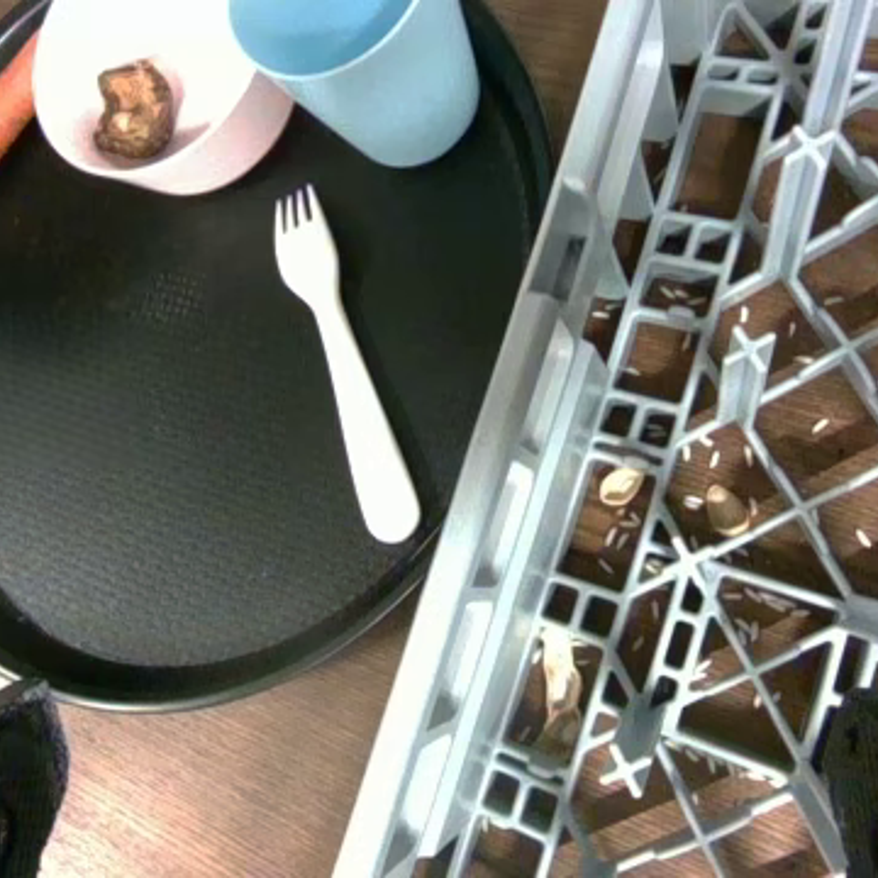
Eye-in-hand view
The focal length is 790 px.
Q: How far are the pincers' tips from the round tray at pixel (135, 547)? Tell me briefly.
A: About 28.1 cm from the round tray.
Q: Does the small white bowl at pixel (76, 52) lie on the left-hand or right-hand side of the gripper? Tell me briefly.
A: The small white bowl at pixel (76, 52)? left.
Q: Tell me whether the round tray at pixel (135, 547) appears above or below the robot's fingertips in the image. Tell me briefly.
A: In the image, the round tray at pixel (135, 547) is above the robot's fingertips.
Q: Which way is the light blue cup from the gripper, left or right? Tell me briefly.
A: left
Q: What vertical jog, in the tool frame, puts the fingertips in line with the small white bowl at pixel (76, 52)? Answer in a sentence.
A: It's 8.2 cm up in the gripper's frame.
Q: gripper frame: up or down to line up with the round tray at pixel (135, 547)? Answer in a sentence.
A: Shift down.
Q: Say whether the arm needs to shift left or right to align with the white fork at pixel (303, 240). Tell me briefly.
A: Left, as far as I can tell.
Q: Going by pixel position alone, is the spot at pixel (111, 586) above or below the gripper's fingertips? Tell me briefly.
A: In the shot, the spot at pixel (111, 586) is above the gripper's fingertips.
